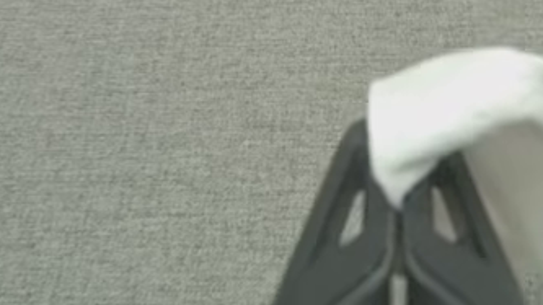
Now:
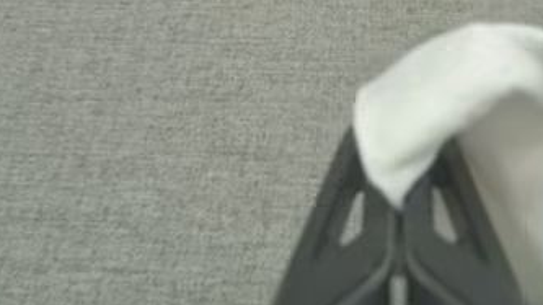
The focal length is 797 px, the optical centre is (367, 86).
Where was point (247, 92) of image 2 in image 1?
[270, 81]
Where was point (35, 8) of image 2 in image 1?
[89, 25]
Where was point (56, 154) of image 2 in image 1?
[120, 134]
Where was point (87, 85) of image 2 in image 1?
[139, 82]
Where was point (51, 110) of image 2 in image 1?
[112, 101]
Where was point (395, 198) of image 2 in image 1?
on the gripper
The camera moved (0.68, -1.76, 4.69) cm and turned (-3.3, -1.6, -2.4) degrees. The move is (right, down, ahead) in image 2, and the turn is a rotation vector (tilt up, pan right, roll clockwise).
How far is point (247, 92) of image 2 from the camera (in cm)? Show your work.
In image 1: (270, 81)
Lens distortion: small
With the camera's turn undone = (270, 81) rotated by (3.3, 1.6, 2.4) degrees = (294, 32)
Parallax in y = 32 - 92 = -60 px
Pixels from centre = 32 - 86 = -54 px
Depth = (focal length * move down - pixels from centre * move ahead) / parallax = (797 * (-1.76) - (-54) * 4.69) / (-60) = (-1402.72 - (-253.26)) / (-60) = -1149.46 / (-60) = 19.2 cm
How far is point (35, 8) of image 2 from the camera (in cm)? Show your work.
In image 1: (89, 25)
Lens distortion: small
With the camera's turn undone = (89, 25) rotated by (3.3, 1.6, 2.4) degrees = (116, -32)
Parallax in x = 116 - 35 = 81 px
Pixels from centre = 116 - 367 = -251 px
Depth = (focal length * move right - pixels from centre * move ahead) / parallax = (797 * 0.68 - (-251) * 4.69) / 81 = (541.96 - (-1177.19)) / 81 = 1719.15 / 81 = 21.2 cm
